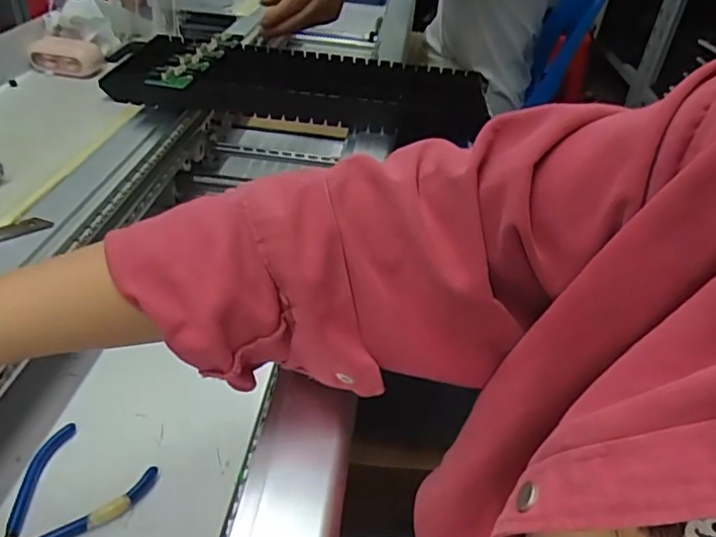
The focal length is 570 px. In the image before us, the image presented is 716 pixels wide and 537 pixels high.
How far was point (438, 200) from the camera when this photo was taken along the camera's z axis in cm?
27.0

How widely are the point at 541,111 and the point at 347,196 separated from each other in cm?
10.0

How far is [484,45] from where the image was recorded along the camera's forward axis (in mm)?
1319

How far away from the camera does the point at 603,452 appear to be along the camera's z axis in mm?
206

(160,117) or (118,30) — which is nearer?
(160,117)

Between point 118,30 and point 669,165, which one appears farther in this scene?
point 118,30

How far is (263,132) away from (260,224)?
1.980 ft

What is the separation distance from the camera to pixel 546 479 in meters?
0.226

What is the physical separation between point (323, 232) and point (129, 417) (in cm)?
26.2

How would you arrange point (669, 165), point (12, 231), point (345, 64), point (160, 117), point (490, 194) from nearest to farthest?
point (669, 165)
point (490, 194)
point (12, 231)
point (160, 117)
point (345, 64)

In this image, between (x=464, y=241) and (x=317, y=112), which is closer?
(x=464, y=241)

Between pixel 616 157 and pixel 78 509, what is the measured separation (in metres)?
0.412

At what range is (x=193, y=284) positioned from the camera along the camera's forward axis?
0.876 ft

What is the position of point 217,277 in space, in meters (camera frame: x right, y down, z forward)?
(-0.066, 0.004, 0.266)

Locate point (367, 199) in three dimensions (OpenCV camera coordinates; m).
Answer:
(0.004, -0.034, 0.281)

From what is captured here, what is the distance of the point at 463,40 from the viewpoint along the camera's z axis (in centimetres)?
130.7

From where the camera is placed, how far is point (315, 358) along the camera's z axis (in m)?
0.291

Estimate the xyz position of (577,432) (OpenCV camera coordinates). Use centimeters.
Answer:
(8.5, 6.4, 22.1)

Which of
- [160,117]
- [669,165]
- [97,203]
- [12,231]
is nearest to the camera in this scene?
[669,165]

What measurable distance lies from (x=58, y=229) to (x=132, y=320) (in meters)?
0.193

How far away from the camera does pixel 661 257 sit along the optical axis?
21.7cm

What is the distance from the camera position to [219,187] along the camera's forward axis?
2.161 feet

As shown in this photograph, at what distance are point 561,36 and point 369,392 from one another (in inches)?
63.80
